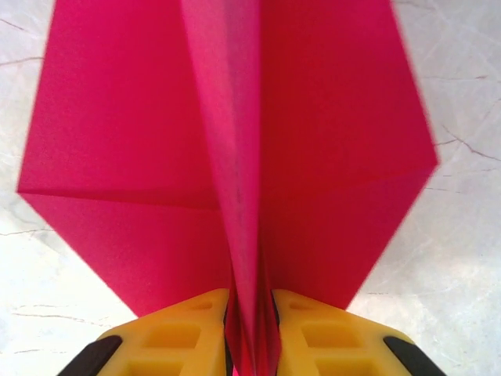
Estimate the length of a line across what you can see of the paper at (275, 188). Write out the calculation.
Physical size ~ 12.0 cm
Edge pixels: (19, 188), (420, 188)
Size in pixels = 420 - 19 = 401 px
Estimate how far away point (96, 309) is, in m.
0.112
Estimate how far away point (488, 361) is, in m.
0.112
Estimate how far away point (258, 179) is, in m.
0.087
